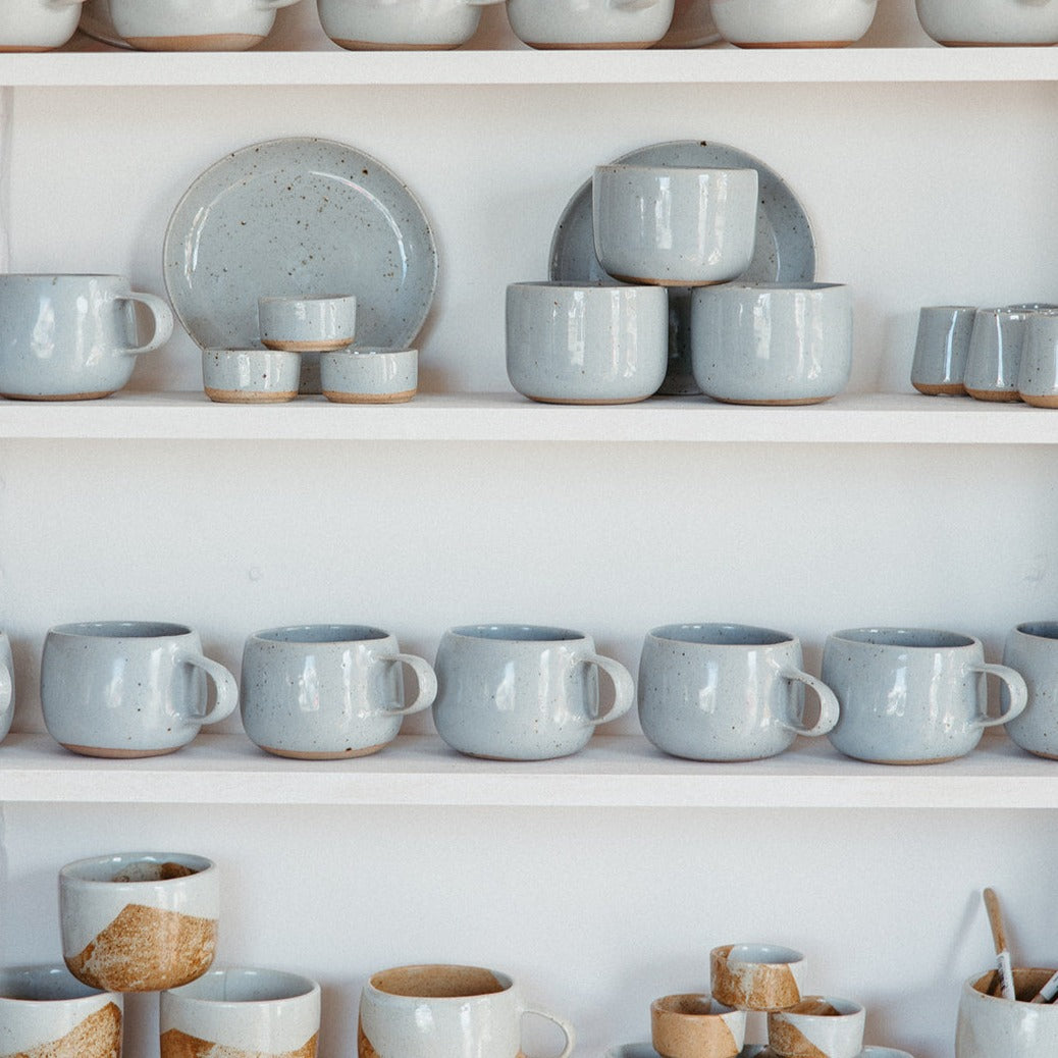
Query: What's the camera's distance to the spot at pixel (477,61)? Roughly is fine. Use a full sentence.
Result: The distance between the lens and the spot at pixel (477,61) is 1.5 metres.
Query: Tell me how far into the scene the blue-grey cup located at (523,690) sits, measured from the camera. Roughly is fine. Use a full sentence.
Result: The distance from the camera to the blue-grey cup located at (523,690) comes out to 1.6 metres.
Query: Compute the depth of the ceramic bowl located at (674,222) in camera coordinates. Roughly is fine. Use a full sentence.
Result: Along the camera's viewing axis, the ceramic bowl located at (674,222) is 1.5 metres out.
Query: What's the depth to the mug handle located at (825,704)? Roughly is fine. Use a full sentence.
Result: The picture puts the mug handle located at (825,704) at a depth of 1.6 metres.
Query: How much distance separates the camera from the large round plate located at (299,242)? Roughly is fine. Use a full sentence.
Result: The distance from the camera to the large round plate located at (299,242) comes out to 1.7 metres.
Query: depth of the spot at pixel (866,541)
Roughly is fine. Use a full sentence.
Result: The estimated depth of the spot at pixel (866,541) from the camera is 1.7 metres.
